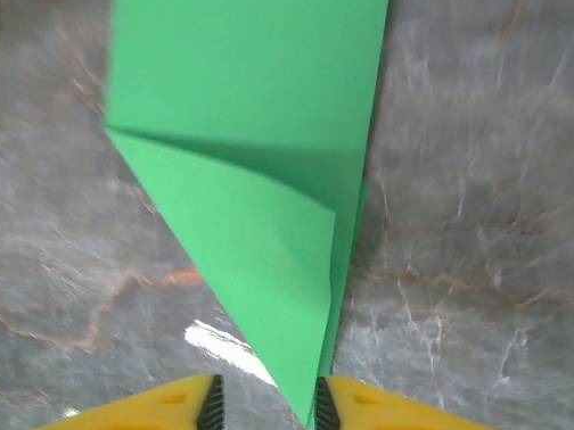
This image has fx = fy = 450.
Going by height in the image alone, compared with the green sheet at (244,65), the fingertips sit lower.
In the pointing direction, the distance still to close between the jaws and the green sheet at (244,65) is 4 inches.
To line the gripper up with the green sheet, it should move 0 inches left and 2 inches up.
